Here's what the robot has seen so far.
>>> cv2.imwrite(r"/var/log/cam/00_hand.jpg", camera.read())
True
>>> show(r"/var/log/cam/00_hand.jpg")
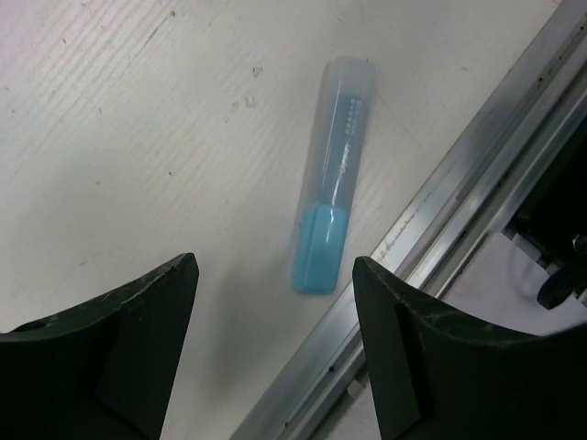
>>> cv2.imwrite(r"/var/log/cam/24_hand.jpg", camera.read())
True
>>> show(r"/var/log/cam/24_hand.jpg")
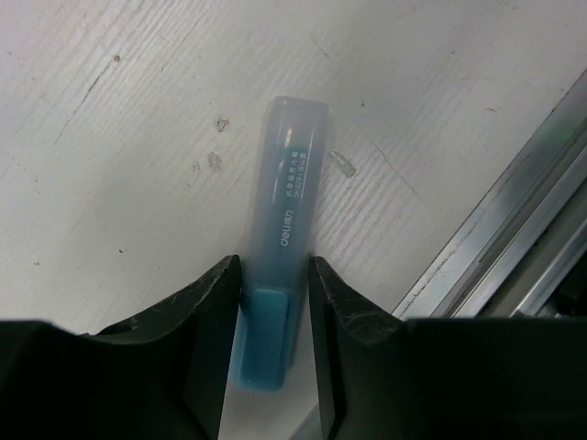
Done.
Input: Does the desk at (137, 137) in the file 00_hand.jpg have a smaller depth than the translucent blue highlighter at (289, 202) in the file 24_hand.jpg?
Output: no
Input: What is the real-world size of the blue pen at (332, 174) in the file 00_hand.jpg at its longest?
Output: 0.122 m
